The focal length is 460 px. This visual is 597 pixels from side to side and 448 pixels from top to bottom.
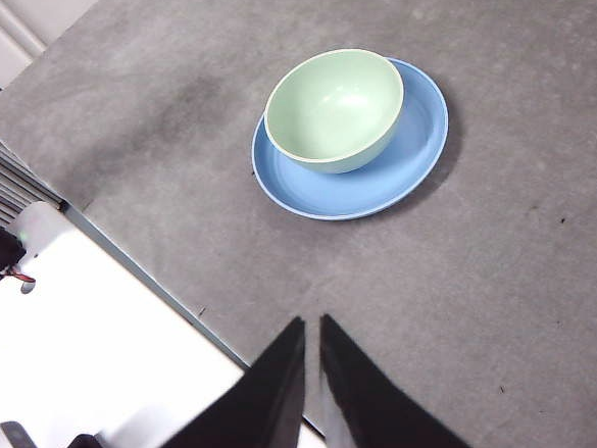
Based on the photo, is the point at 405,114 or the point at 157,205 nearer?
the point at 405,114

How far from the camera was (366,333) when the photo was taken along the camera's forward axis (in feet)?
1.261

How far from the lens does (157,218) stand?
51.2 centimetres

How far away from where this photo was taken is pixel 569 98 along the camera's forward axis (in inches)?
16.69

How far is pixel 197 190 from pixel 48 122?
0.949 ft

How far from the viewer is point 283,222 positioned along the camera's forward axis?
0.461 meters

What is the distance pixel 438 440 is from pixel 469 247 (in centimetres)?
34.4

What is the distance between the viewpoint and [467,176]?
16.52 inches

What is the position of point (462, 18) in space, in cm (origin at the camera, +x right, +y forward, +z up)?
(18.3, 50.9, 22.9)

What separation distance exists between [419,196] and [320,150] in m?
0.114

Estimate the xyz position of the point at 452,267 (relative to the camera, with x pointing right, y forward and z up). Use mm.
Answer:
(130, 386, -37)

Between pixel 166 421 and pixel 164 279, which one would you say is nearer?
pixel 166 421

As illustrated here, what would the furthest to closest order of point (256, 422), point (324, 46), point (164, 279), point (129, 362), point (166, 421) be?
point (324, 46) → point (164, 279) → point (129, 362) → point (166, 421) → point (256, 422)

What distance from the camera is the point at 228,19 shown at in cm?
63.6

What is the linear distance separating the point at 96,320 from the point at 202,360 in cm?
13.2

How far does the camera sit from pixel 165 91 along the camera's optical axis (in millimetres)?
606

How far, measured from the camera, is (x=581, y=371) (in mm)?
326

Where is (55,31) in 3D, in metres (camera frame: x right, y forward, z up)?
(-0.711, 1.368, 0.566)

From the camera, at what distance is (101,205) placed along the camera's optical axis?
0.547 m

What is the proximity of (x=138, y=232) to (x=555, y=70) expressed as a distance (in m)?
0.460

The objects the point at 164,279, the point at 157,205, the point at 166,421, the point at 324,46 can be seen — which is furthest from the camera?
the point at 324,46

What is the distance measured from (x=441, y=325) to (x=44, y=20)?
1.445 m

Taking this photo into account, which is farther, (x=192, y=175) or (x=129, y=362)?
(x=192, y=175)
